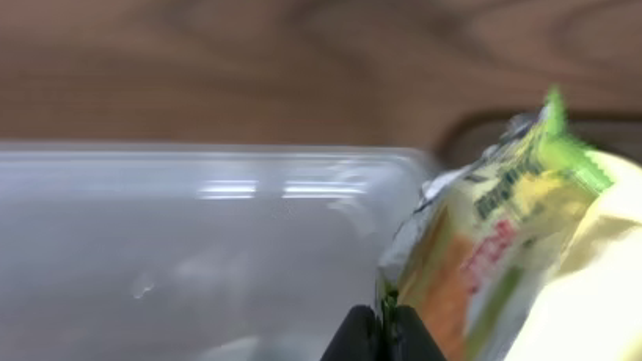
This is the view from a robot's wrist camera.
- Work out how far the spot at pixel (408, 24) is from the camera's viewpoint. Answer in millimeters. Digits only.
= 367
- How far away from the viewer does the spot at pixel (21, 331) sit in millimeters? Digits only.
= 322
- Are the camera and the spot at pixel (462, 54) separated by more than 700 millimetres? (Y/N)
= N
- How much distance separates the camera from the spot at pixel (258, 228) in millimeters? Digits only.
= 338
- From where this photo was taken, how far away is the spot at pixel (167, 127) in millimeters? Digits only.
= 344
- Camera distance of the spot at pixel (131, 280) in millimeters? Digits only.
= 329
